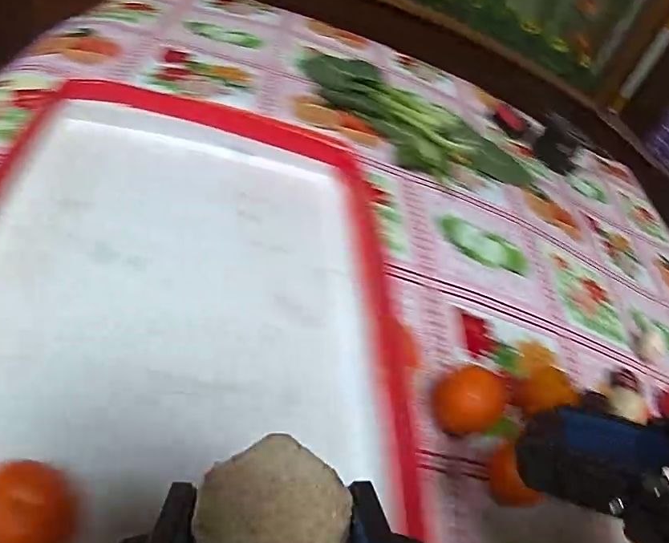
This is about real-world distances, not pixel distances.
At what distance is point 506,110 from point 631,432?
0.534 meters

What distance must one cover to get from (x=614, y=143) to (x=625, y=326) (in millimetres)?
1253

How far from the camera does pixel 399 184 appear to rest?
1.255ft

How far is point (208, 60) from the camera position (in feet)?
1.385

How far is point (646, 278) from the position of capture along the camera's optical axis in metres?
0.511

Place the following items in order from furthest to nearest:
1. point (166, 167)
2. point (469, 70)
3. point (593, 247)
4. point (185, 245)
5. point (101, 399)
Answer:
point (469, 70) > point (593, 247) > point (166, 167) > point (185, 245) > point (101, 399)

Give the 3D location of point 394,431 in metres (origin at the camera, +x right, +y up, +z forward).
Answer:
(0.027, -0.067, 0.202)

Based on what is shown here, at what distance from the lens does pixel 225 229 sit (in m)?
0.266

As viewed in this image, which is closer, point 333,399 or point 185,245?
point 333,399

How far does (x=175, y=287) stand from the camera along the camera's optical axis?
22.5 cm

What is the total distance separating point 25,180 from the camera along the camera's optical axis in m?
0.233

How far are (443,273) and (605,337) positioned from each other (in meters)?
0.172

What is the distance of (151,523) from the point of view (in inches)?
5.79

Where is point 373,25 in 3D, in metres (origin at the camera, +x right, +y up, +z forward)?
(0.119, 0.657, 1.193)

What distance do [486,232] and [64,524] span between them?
0.356 meters

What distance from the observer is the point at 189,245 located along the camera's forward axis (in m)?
0.248

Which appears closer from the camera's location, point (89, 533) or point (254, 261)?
point (89, 533)

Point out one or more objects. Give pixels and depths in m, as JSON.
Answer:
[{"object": "tan round fruit", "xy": [270, 509], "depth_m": 0.093}]
